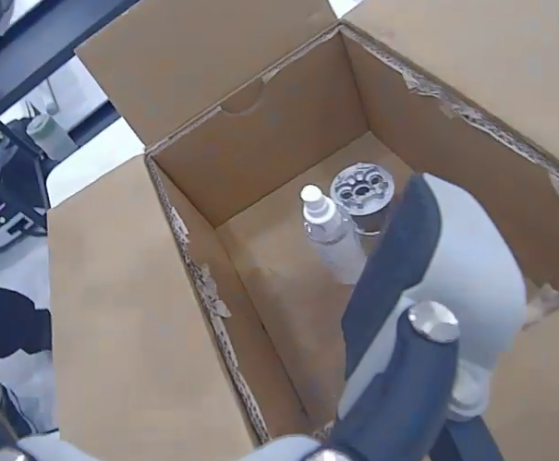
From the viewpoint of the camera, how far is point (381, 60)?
1.286 feet

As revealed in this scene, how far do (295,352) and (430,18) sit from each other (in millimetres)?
318

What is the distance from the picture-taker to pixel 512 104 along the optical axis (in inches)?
12.30

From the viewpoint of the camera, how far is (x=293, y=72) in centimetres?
44.6

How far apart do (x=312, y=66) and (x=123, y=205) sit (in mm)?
236

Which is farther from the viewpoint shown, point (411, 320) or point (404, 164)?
point (404, 164)

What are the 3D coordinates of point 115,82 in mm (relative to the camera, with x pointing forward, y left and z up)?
(387, 154, 132)

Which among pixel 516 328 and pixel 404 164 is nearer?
pixel 516 328

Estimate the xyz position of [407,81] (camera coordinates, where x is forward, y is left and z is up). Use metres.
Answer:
(0.374, -0.103, 0.118)

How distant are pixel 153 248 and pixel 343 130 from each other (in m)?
0.28

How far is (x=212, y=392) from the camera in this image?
289mm

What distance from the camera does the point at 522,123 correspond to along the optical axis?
0.30m

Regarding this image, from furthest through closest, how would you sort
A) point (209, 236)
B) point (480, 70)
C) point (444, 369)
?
1. point (209, 236)
2. point (480, 70)
3. point (444, 369)

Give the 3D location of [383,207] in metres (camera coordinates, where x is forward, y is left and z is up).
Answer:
(0.427, -0.090, 0.018)

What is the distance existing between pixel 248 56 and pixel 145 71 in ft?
0.33

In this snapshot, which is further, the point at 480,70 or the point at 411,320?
the point at 480,70

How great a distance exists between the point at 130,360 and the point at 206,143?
231 millimetres

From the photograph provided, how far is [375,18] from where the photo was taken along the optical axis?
399 millimetres

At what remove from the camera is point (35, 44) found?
80.5cm

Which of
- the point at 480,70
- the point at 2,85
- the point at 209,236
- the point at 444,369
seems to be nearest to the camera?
the point at 444,369

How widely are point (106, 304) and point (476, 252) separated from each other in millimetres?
310

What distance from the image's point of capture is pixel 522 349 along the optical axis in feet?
0.83

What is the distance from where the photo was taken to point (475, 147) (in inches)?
13.96
